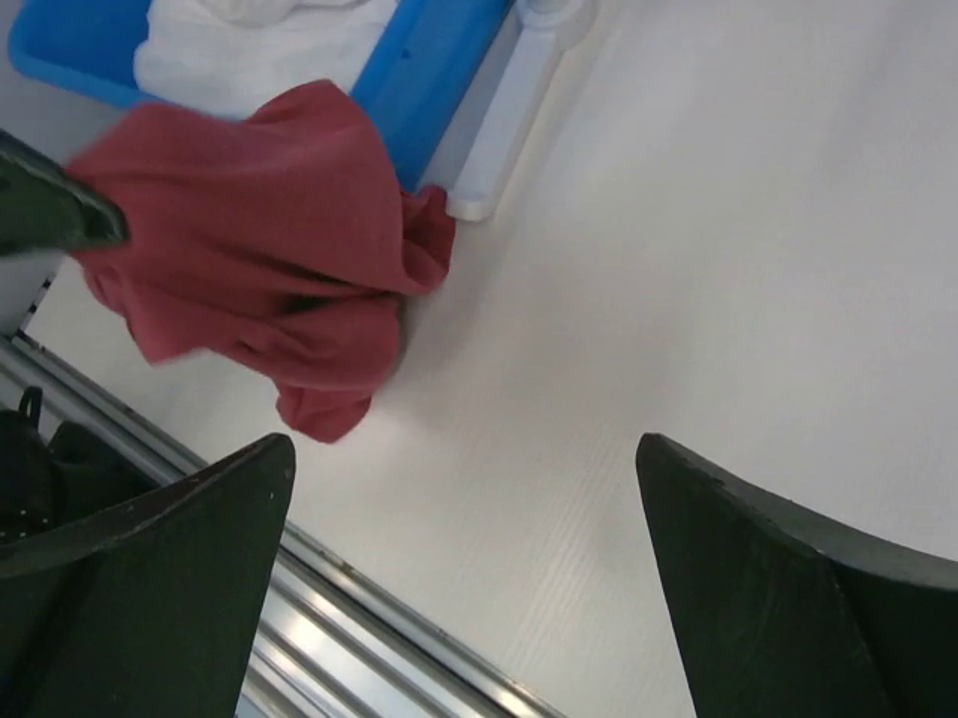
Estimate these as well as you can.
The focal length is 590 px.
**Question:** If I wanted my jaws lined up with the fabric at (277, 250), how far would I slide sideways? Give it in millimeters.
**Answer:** Taken left-right from the claw, the fabric at (277, 250) is located 91 millimeters to the left.

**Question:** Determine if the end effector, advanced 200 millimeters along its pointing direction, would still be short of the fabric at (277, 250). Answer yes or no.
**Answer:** No

